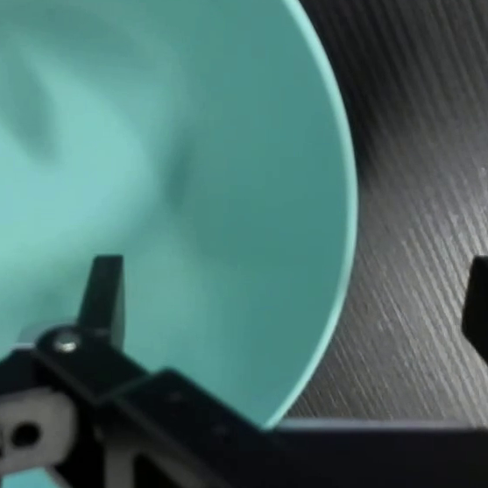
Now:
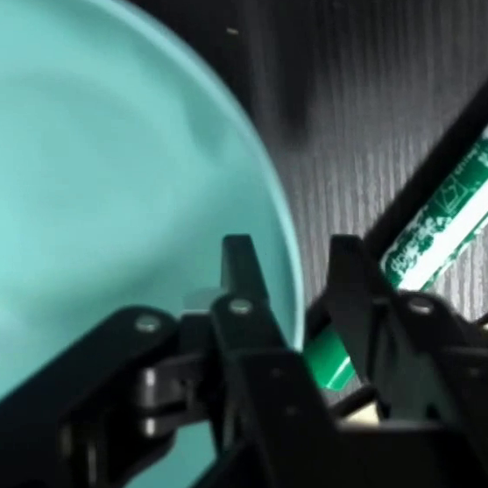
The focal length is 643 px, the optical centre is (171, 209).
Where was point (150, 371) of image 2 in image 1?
on the gripper
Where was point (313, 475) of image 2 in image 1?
on the gripper
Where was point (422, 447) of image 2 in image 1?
on the gripper
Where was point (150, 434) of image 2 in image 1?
on the gripper
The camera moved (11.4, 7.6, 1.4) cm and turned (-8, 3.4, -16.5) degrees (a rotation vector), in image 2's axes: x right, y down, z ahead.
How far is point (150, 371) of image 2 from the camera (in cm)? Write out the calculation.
In image 1: it moves with the camera, so can't triangulate
Depth ≈ 11.3 cm
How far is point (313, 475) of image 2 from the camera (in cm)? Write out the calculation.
In image 1: it moves with the camera, so can't triangulate
Depth ≈ 7.5 cm
